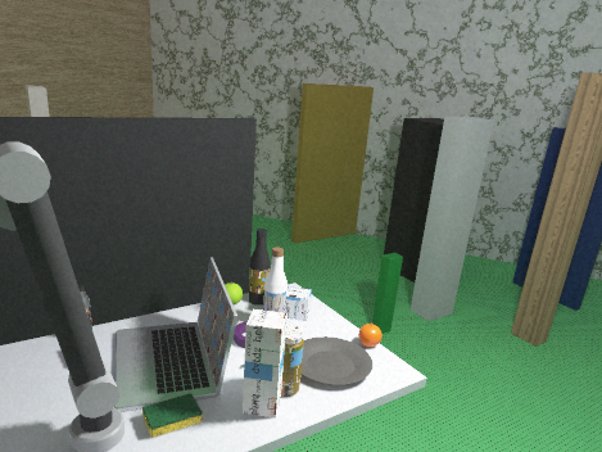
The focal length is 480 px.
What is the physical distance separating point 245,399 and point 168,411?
15.5 centimetres

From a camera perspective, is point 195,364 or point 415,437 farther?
point 415,437

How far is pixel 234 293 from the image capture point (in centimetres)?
139.5

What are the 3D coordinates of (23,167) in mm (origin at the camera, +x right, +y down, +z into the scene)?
(-381, -80, 656)

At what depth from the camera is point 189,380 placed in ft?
3.441

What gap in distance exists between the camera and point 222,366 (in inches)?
39.35

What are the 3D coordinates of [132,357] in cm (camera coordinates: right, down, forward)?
(-40.1, 31.3, 111.6)

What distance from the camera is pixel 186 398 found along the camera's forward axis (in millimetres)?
971

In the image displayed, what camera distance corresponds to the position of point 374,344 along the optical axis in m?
1.243

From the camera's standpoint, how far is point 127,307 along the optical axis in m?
1.663

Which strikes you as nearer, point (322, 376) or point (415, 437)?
point (322, 376)

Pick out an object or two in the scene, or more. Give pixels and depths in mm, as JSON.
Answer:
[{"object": "sponge", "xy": [171, 415], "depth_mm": 921}, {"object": "plate", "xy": [335, 361], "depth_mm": 1180}, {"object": "bottle", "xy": [275, 284], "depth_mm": 1260}, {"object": "laptop", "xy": [177, 352], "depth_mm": 1151}]

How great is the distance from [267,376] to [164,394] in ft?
0.778

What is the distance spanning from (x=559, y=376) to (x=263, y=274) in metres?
1.967

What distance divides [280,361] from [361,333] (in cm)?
36.6

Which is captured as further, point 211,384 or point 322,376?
point 322,376

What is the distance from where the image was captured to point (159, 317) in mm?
1323

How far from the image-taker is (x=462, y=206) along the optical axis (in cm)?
280.3
